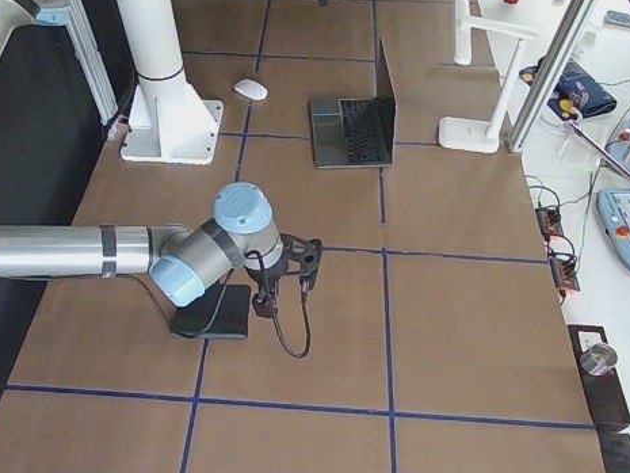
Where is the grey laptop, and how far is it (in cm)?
(361, 130), 149.5 cm
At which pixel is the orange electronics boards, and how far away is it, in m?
(564, 267), 1.290 m
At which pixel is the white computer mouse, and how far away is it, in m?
(254, 90), 1.571 m
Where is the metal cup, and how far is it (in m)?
(600, 358), 1.092 m
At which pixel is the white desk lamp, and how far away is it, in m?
(454, 134), 1.454 m
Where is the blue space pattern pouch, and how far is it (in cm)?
(576, 94), 171.9 cm
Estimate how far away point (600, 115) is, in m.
1.70
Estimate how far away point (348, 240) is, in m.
1.26
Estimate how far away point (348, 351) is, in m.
1.09
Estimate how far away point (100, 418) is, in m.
1.00
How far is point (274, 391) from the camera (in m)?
1.03
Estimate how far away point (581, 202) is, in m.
1.47
